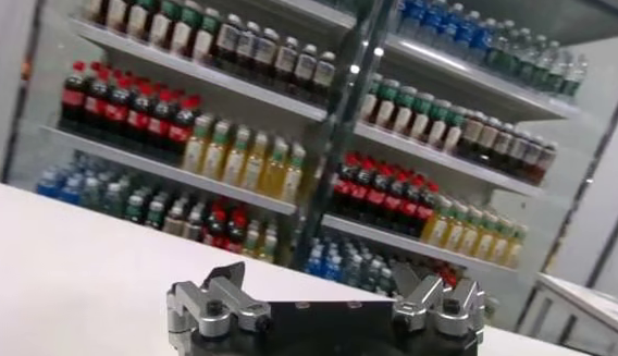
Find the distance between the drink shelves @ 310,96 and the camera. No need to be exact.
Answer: approximately 1.3 m
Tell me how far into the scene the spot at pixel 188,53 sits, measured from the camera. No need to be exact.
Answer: approximately 1.2 m
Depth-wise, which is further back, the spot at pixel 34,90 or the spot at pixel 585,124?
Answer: the spot at pixel 585,124
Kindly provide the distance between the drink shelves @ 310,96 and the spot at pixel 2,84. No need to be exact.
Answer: approximately 1.5 m
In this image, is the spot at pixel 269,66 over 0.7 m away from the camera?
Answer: yes
